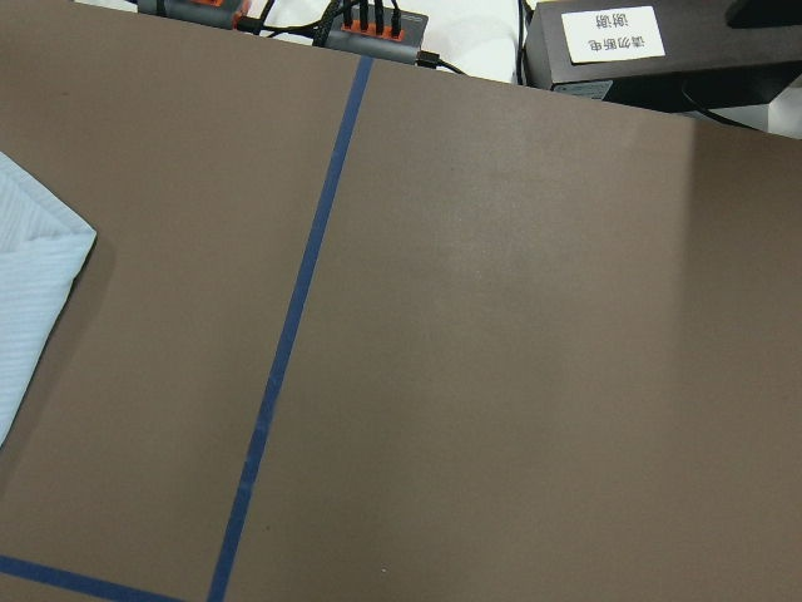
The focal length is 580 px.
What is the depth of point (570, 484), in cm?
37.3
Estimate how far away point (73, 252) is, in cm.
39.6
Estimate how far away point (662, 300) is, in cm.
40.2
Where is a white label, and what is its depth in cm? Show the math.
Pixel: (617, 34)
Endpoints: (566, 39), (658, 31)
Span in pixels = √((658 − 566)² + (39 − 31)²) = 92 px
Actual span ≈ 8.0 cm
Distance = focal length × actual span ÷ span in pixels = 580 × 8.0 ÷ 92 = 50.4 cm
